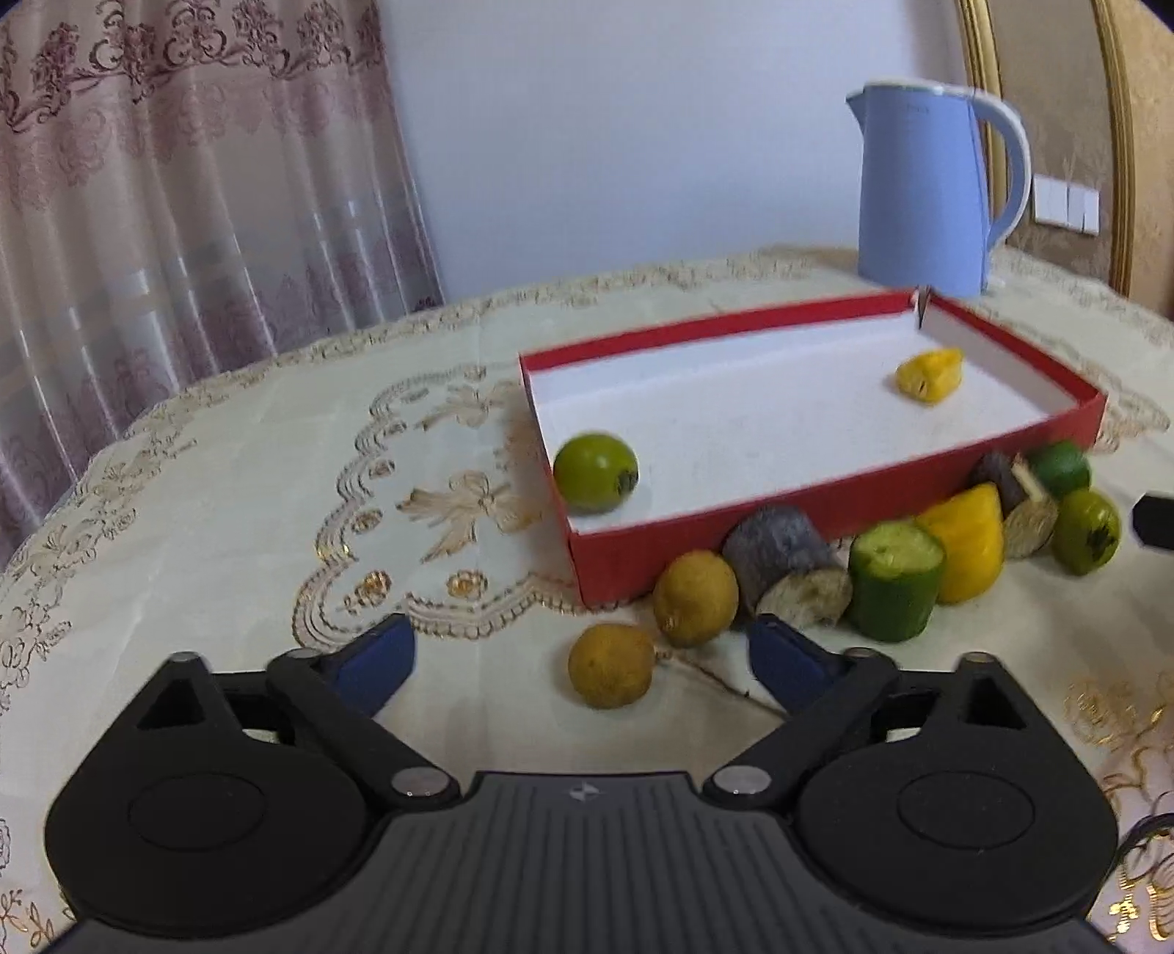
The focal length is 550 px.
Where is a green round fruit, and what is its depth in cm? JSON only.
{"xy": [596, 472], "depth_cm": 23.1}
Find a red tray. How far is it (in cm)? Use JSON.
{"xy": [821, 500], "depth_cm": 18.8}
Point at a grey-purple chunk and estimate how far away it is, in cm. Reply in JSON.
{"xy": [787, 577], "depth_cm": 16.0}
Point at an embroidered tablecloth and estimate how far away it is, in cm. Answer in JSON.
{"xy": [257, 514], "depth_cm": 29.3}
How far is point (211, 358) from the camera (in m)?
0.799
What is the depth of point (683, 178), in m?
1.040
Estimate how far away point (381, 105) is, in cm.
100.9
